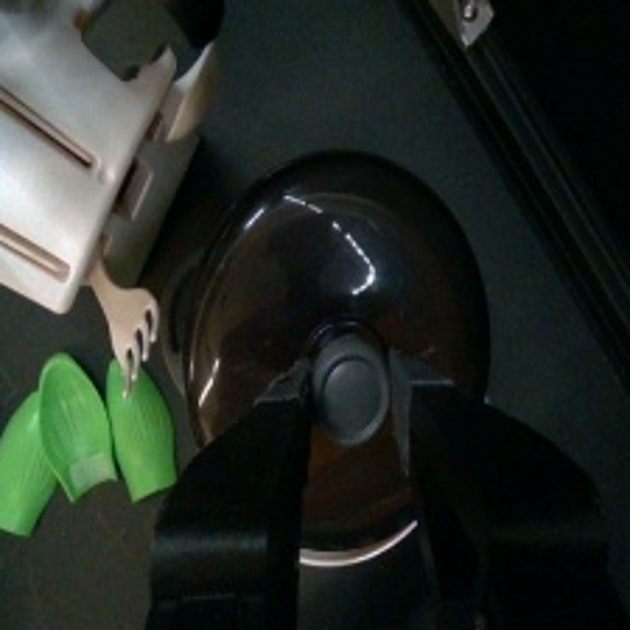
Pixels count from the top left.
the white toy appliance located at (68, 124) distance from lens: 5 inches
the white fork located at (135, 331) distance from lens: 6 inches
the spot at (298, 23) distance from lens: 9 inches
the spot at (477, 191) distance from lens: 9 inches
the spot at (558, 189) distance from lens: 8 inches
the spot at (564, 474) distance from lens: 3 inches
